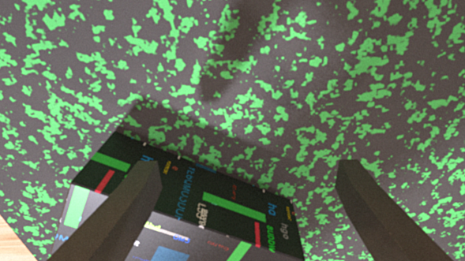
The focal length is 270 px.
- Is the TCP nearer the box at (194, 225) or the point at (112, 61)?
= box
- sideways move needed to align with the point at (456, 180)? (in m)
= right by 0.16
- For this image, determine the depth of the point at (46, 167). (in m) Leave out the unit.
= 0.19
- Depth estimate for the point at (456, 180), please. (in m) Leave out the unit.
= 0.21
- How much left-right adjustment before the fingers are lined up with the point at (46, 167)? (in m)
= left by 0.15
